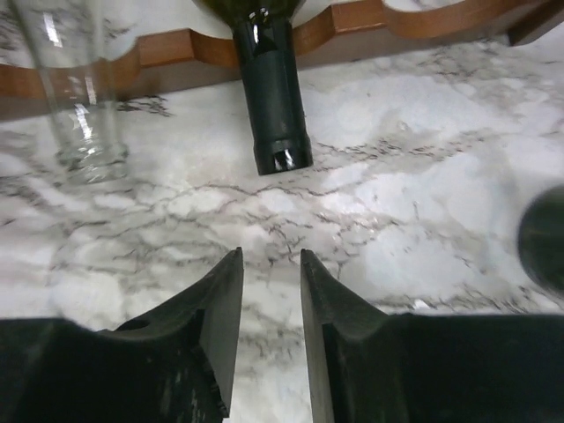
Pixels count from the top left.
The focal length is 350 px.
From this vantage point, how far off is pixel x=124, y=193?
Approximately 20.4 cm.
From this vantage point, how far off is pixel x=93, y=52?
Approximately 17.1 cm.
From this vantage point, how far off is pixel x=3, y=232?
Approximately 20.1 cm.
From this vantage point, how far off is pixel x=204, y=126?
Approximately 20.6 cm.
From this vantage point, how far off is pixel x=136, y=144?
Approximately 20.5 cm.
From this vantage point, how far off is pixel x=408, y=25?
Approximately 18.6 cm.
